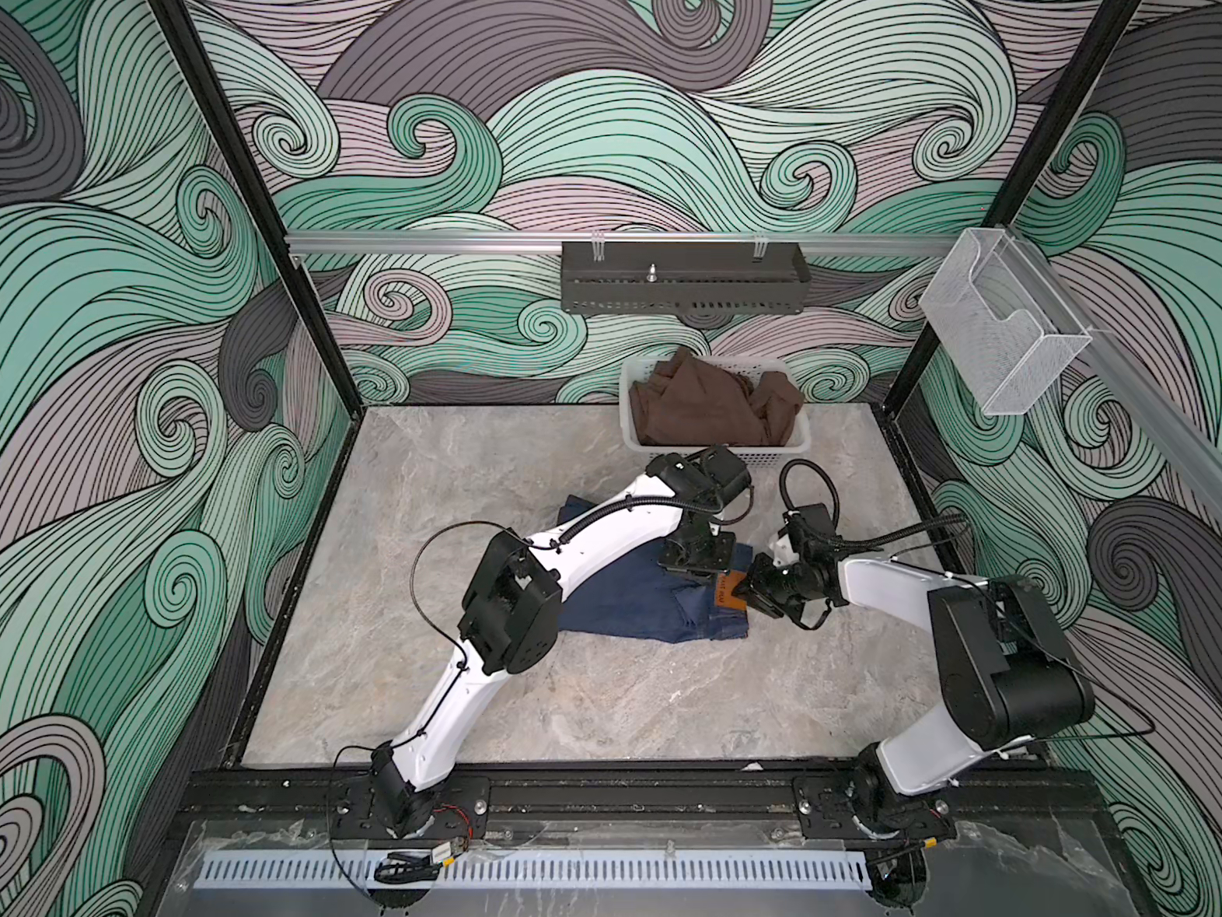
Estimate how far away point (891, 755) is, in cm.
63.6
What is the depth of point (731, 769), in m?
0.801
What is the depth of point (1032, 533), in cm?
89.5
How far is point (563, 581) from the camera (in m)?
0.549
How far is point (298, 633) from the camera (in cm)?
91.2
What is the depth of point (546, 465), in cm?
114.6
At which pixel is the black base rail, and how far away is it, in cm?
(503, 803), 75.9 cm
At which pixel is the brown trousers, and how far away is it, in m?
(687, 399), 1.135 m
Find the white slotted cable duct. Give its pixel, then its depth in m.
(797, 869), 0.711 m
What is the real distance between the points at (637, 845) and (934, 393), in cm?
99.0
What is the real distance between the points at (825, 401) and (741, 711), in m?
0.739
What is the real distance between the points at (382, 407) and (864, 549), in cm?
101.9
